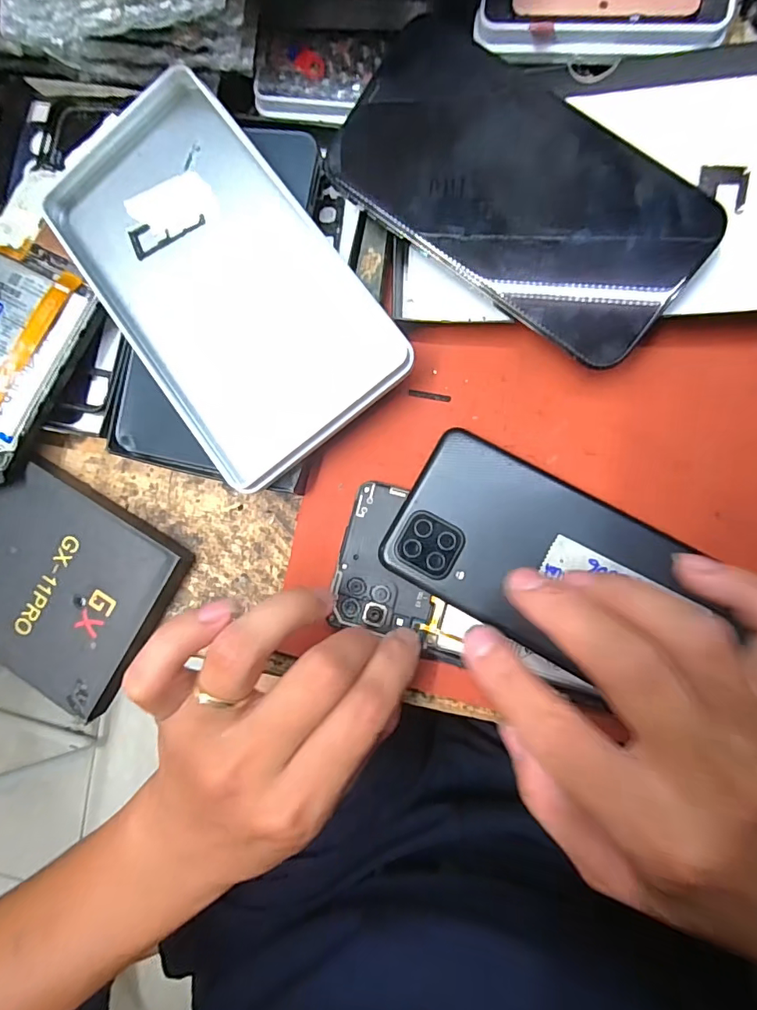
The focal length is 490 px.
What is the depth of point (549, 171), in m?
0.20
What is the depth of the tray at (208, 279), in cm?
23.7
